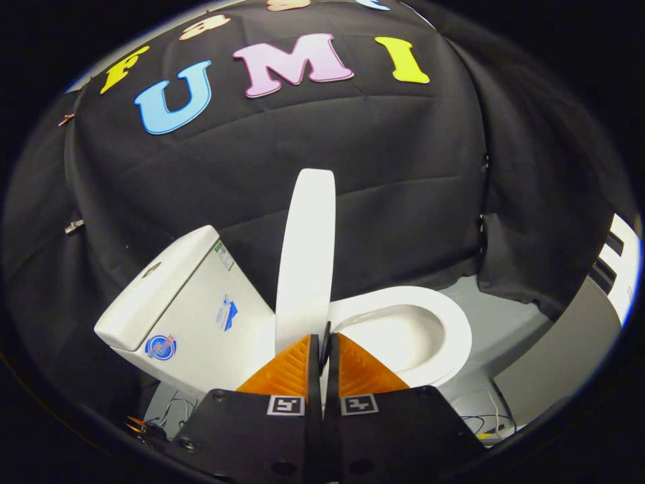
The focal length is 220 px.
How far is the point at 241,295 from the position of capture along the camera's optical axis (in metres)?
0.463

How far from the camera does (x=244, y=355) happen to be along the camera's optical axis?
0.363 meters

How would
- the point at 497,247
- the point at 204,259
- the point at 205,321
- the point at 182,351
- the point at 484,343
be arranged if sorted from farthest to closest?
the point at 497,247 → the point at 484,343 → the point at 204,259 → the point at 205,321 → the point at 182,351

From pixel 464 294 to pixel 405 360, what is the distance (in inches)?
37.26

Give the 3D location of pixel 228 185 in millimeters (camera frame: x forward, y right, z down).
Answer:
(677, -324, -226)

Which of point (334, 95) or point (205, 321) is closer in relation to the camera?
point (205, 321)

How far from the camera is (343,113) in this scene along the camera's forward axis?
24.04 inches

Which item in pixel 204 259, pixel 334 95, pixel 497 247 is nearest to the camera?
pixel 204 259

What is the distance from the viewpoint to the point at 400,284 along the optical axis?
1057 millimetres

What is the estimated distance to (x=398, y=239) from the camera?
0.906 metres

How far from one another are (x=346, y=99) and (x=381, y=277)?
0.894 meters

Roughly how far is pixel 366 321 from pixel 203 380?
419mm

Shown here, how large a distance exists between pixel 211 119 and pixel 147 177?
1.160 feet

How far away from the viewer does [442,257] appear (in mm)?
1017

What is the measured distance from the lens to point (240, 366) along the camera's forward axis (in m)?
0.332

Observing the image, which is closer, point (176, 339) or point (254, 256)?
point (176, 339)

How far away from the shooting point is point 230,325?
367 mm

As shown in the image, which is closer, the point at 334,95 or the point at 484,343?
the point at 334,95

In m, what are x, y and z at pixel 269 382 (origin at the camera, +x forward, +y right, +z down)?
(0.082, -0.027, 0.079)

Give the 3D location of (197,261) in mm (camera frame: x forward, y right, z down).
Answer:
(345, -226, 40)

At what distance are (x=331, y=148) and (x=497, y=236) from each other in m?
0.997

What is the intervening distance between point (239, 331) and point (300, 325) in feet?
1.079

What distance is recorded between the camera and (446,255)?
1016 millimetres
